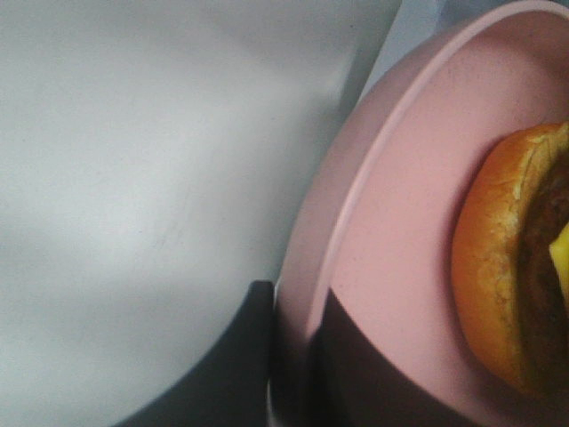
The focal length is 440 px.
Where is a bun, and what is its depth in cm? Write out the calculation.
Location: (498, 268)
Opposite edges: (491, 371), (517, 132)
Apparent size = √((517 − 491)² + (371 − 132)²) = 240 px
Physical size ≈ 8.0 cm
Depth = focal length × physical size / apparent size = 440 × 8.0 / 240 = 14.7 cm
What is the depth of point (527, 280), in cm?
13.6
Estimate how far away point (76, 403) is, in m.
0.19
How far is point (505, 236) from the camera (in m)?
0.14
